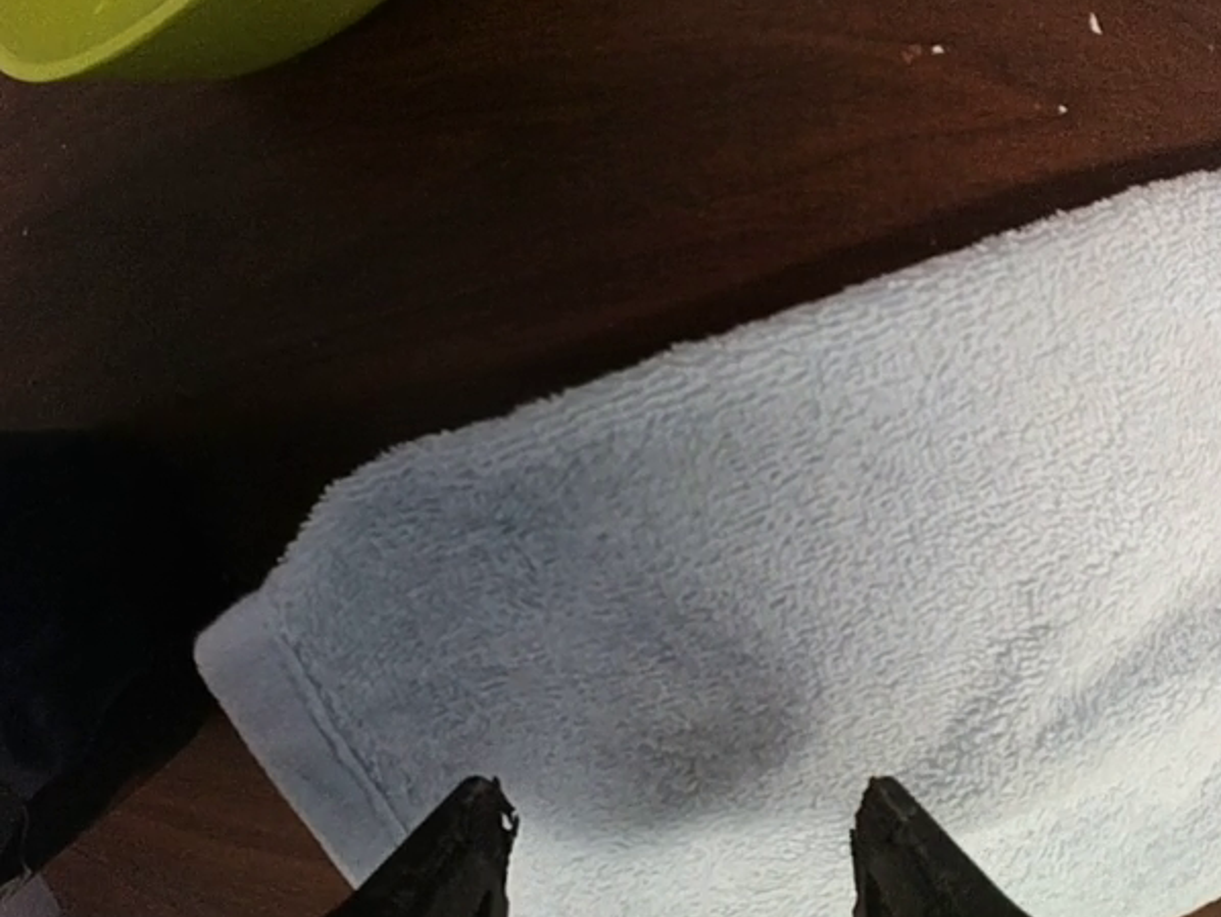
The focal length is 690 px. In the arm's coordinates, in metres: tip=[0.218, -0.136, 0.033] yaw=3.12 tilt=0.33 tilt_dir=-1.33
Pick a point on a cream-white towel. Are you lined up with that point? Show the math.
Cream-white towel: pixel (950, 527)
Spot straight below the gripper: (688, 751)
Gap right in the image ≈ 0.043 m
Gap up in the image ≈ 0.041 m
Image right, in the arm's axes = (cos(yaw), sin(yaw)) = (cos(3.12), sin(3.12)) = (-1.000, 0.022)
Image up, in the arm's axes = (-sin(yaw), cos(yaw)) = (-0.022, -1.000)
Move = gap right · image right + gap up · image up = 0.043 · (-1.000, 0.022) + 0.041 · (-0.022, -1.000) = (-0.044, -0.040) m
New position = tip + move = (0.218, -0.136) + (-0.044, -0.040) = (0.174, -0.176) m
Distance to move = √((-0.044)² + (-0.040)²) = 0.059 m
Lined up (within 0.02 m)? 0.059 ≥ 0.02, so no
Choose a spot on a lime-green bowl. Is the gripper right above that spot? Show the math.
Lime-green bowl: pixel (219, 1)
Spot straight below the gripper: (688, 751)
Gap right in the image ≈ -0.055 m
Gap up in the image ≈ 0.115 m
Image right, in the arm's axes = (cos(yaw), sin(yaw)) = (cos(3.12), sin(3.12)) = (-1.000, 0.022)
Image up, in the arm's axes = (-sin(yaw), cos(yaw)) = (-0.022, -1.000)
Move = gap right · image right + gap up · image up = -0.055 · (-1.000, 0.022) + 0.115 · (-0.022, -1.000) = (0.052, -0.116) m
New position = tip + move = (0.218, -0.136) + (0.052, -0.116) = (0.270, -0.252) m
Distance to move = √(0.052² + (-0.116)²) = 0.127 m
Lined up (within 0.02 m)? 0.127 ≥ 0.02, so no
